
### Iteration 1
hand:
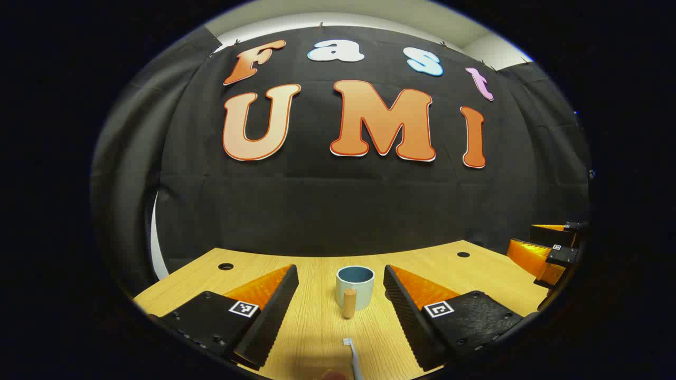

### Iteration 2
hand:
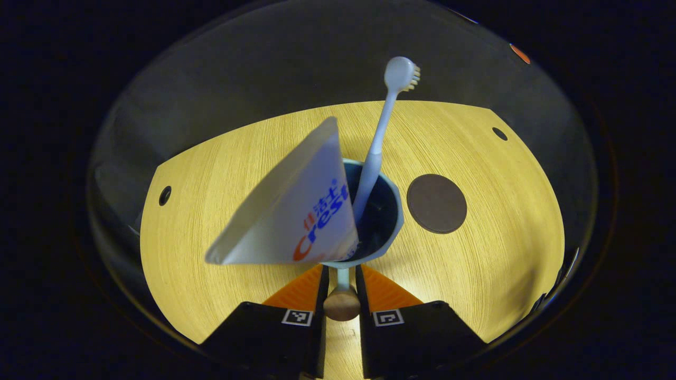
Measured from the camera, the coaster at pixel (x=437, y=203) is 10.1 inches away.
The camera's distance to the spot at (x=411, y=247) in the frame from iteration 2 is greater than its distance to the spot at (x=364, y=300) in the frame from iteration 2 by 5.7 inches.
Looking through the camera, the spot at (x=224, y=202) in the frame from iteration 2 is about 11.1 inches away.
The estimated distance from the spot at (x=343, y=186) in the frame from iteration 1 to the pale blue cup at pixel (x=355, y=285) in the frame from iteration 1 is 13.3 inches.
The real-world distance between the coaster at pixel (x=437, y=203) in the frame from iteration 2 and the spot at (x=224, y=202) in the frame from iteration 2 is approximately 15.7 inches.
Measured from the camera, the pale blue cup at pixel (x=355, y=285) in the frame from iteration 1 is 11.1 inches away.
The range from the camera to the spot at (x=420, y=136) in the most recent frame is 13.0 inches.
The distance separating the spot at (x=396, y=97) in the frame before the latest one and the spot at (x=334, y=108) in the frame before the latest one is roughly 9.5 inches.
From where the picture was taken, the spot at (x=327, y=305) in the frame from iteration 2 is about 2.9 inches away.
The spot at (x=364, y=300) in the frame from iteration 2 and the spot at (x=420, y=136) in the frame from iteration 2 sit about 14.6 inches from each other.
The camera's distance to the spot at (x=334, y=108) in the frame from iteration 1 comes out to 19.3 inches.
